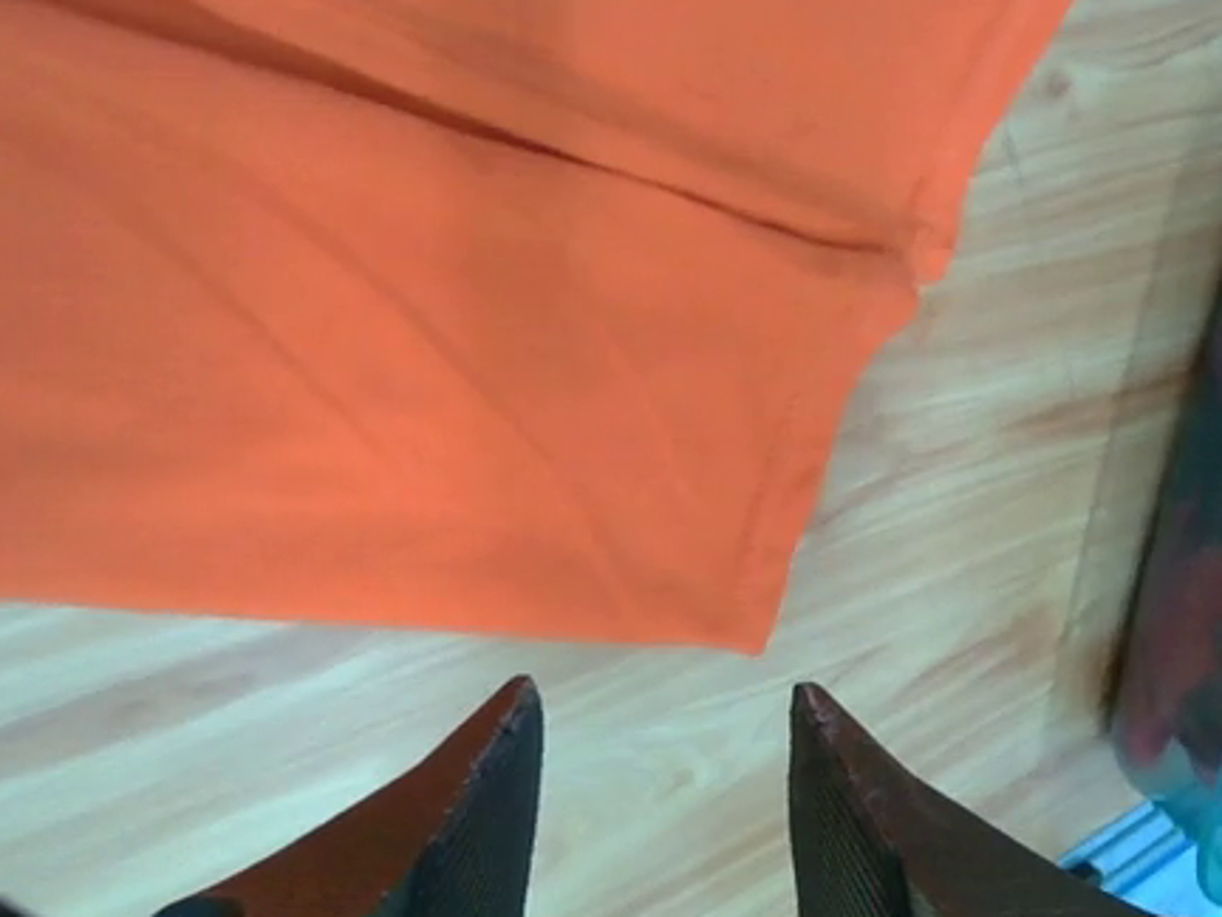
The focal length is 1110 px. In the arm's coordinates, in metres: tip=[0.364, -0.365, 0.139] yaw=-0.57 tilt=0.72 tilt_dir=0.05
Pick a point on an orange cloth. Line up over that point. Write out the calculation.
Orange cloth: at (388, 247)
Where the gripper would land: (332, 441)
Gap right in the image ≈ 0.017 m
Gap up in the image ≈ 0.040 m
Image right, in the arm's axes = (cos(yaw), sin(yaw)) = (cos(-0.57), sin(-0.57)) = (0.842, -0.540)
Image up, in the arm's axes = (-sin(yaw), cos(yaw)) = (0.540, 0.842)
Move = gap right × image right + gap up × image up = 0.017 × (0.842, -0.540) + 0.040 × (0.540, 0.842) = (0.036, 0.025) m
Goal = tip + move = (0.364, -0.365) + (0.036, 0.025) = (0.400, -0.340) m
Distance to move = √(0.036² + 0.025²) = 0.044 m
Lined up before moving (within 0.02 m)? 0.044 ≥ 0.02, so no
